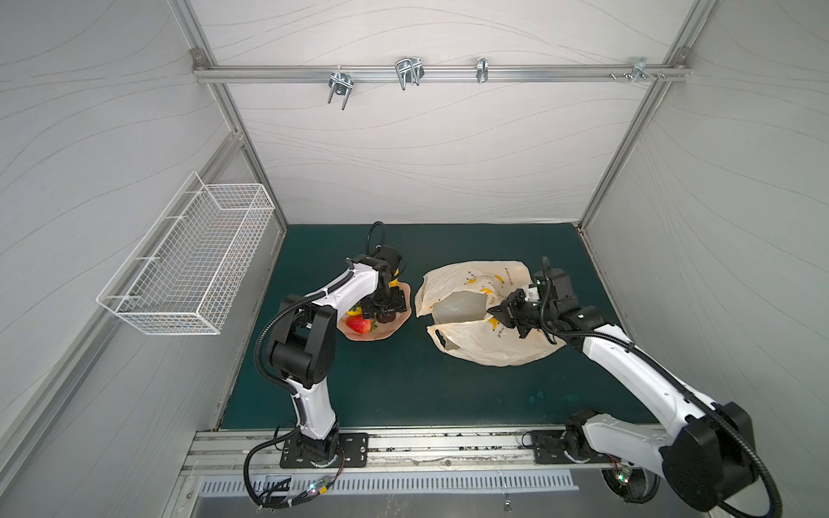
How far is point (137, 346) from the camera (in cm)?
62.9
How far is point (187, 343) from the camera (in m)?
0.748
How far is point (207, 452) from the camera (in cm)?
76.0
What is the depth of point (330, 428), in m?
0.654
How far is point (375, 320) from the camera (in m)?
0.936
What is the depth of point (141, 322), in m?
0.570
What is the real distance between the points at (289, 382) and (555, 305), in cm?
51.2
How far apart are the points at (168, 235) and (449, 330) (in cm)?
64.5
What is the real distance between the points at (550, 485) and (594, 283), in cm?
64.6
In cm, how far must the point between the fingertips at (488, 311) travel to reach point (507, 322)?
8.2
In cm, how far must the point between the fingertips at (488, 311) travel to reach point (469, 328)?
8.7
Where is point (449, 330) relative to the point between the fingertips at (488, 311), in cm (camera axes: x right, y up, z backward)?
-10.5, -3.6, 6.0
